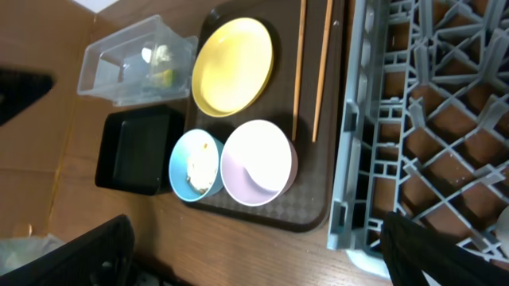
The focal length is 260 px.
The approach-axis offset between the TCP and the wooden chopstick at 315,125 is 265 mm.
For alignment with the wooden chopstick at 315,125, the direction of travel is right.
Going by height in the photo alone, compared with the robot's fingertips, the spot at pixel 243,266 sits lower.
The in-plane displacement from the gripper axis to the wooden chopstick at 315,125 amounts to 86 mm to the right and 58 mm down.
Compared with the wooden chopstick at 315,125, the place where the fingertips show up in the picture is lower.
